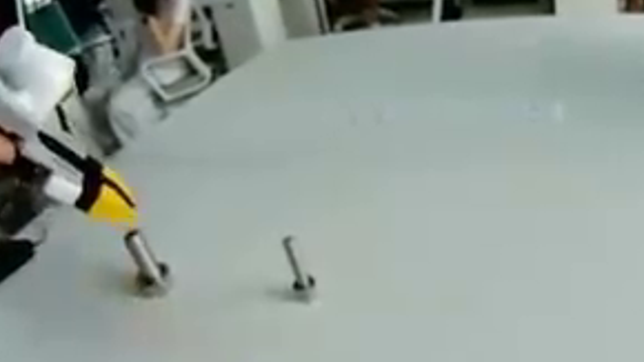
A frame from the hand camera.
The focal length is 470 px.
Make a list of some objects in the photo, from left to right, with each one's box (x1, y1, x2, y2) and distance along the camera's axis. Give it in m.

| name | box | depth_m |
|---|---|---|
| metal bolt | [124, 229, 171, 295] | 0.420 |
| white chair | [140, 0, 213, 104] | 2.376 |

